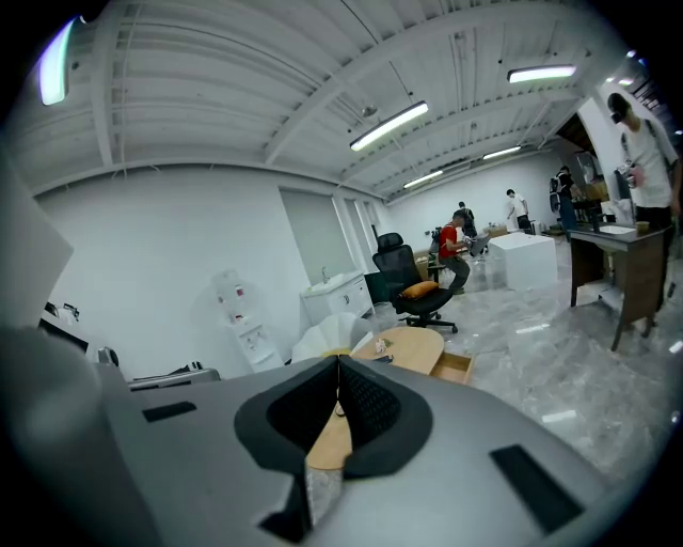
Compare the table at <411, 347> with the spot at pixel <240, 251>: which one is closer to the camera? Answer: the table at <411, 347>
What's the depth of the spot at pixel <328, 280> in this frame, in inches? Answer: around 100.3 in
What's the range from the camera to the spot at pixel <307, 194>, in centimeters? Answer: around 281.5 cm
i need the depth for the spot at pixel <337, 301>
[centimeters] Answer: around 202.5 cm
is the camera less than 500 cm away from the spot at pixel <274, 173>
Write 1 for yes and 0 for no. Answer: 1
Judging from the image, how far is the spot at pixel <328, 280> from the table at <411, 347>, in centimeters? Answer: around 184.1 cm
